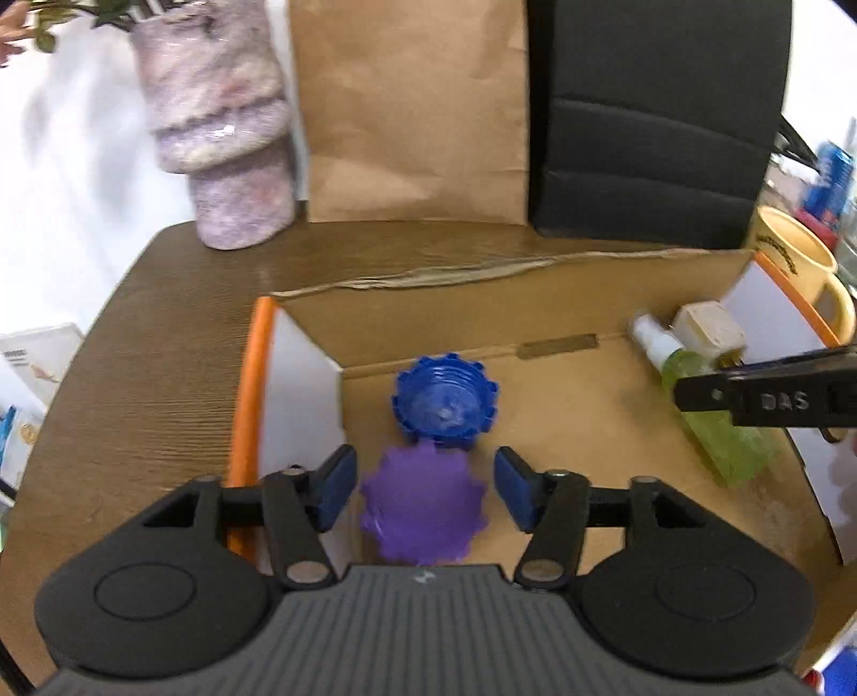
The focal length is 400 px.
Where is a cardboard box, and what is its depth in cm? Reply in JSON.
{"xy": [584, 405], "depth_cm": 21.6}
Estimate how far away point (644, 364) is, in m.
0.234
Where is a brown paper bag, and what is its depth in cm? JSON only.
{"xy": [415, 90], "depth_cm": 28.0}
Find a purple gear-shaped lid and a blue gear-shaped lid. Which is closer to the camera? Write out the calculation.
Purple gear-shaped lid: at (423, 499), depth ≈ 13.8 cm
Blue gear-shaped lid: at (444, 400), depth ≈ 19.9 cm
Comparison: 13.8 < 19.9
Closer to the camera: purple gear-shaped lid
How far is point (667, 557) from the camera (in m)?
0.056
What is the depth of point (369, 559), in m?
0.157
